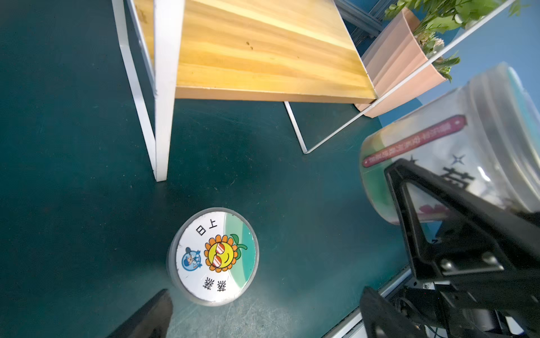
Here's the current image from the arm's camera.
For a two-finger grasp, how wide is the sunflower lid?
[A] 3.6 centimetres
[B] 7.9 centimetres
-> B
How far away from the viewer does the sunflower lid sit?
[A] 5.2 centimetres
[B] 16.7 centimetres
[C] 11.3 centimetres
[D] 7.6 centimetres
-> B
